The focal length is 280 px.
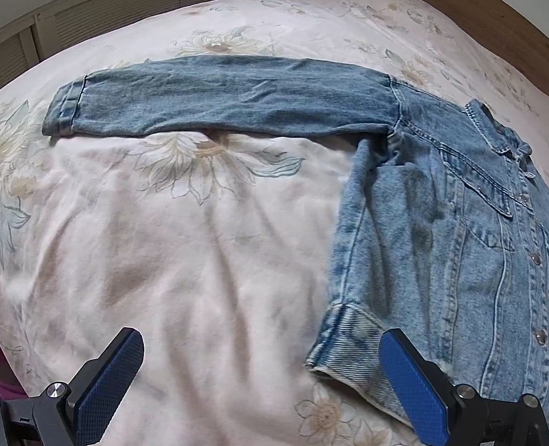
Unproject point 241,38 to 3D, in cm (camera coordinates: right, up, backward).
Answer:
(-5.0, 30.7, -38.9)

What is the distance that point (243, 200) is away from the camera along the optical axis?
0.205 metres

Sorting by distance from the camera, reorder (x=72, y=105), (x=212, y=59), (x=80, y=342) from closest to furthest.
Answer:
(x=80, y=342) < (x=72, y=105) < (x=212, y=59)

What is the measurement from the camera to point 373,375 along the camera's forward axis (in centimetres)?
13.0

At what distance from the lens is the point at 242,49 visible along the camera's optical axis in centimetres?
35.8

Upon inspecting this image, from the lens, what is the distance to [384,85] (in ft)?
1.215

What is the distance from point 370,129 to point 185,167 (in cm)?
17.8

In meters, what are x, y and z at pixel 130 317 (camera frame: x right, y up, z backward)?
(-0.086, -0.055, -0.144)

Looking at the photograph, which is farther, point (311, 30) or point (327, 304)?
point (311, 30)

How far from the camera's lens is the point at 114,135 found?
0.747ft

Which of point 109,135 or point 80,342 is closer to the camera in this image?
point 80,342

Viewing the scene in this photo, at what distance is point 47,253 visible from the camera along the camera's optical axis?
154 millimetres

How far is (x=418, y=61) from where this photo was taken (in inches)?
22.00

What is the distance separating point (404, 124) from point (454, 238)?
156mm

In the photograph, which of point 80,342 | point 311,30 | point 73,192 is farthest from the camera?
point 311,30

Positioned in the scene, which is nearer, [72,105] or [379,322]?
[379,322]

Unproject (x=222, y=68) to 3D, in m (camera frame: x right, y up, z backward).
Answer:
(-0.062, 0.196, -0.309)

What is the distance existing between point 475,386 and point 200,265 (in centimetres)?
22.4

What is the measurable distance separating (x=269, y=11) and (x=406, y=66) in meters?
0.358

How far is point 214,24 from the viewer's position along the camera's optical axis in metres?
0.433

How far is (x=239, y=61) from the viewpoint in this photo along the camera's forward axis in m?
0.321

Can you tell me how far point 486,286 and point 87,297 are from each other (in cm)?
31.7

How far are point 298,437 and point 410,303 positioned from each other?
0.381 ft
